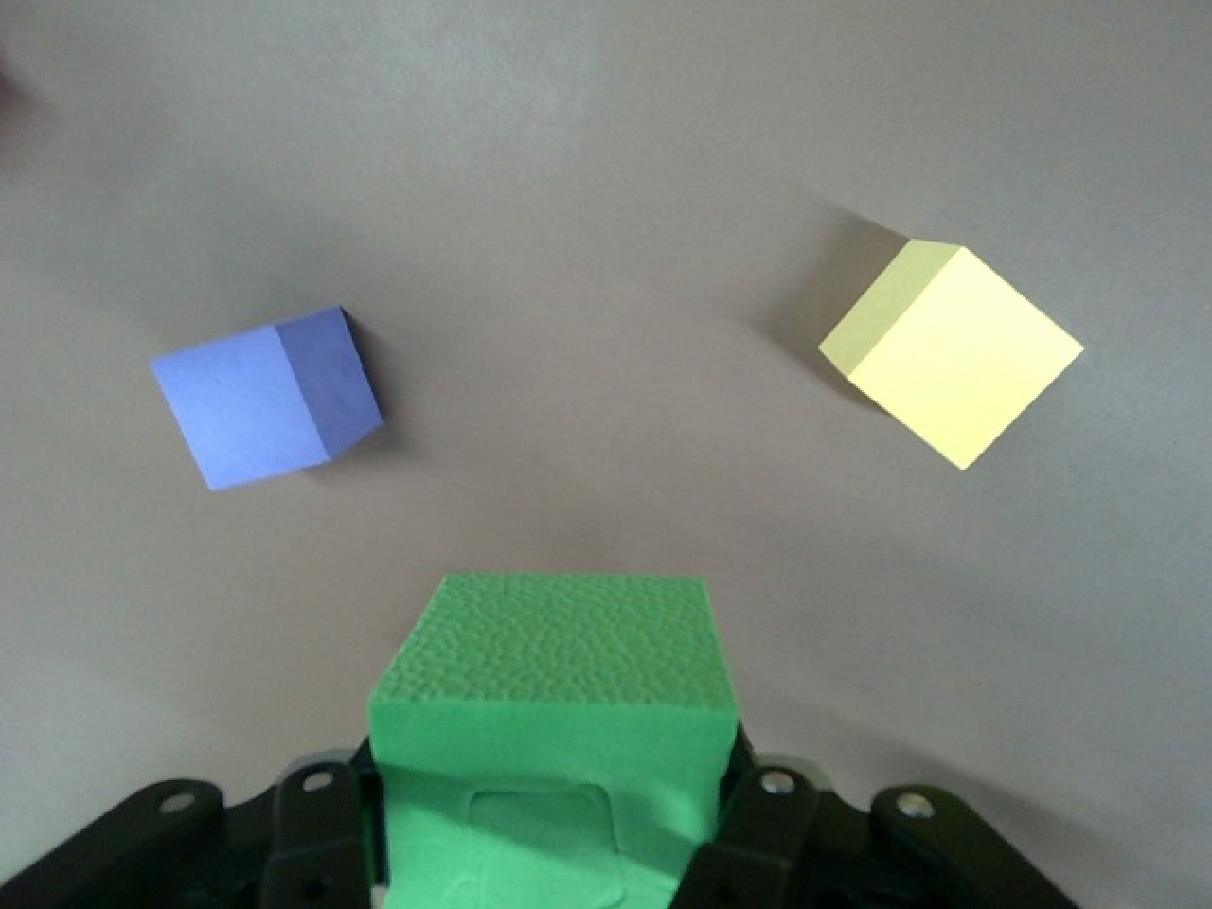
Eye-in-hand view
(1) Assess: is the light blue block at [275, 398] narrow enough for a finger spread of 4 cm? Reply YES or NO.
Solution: NO
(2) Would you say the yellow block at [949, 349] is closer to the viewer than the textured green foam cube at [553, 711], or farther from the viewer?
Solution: farther
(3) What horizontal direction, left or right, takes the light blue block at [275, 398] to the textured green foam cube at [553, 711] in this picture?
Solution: right
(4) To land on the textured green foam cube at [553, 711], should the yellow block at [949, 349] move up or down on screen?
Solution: down
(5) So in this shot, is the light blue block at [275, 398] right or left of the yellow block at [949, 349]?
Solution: left
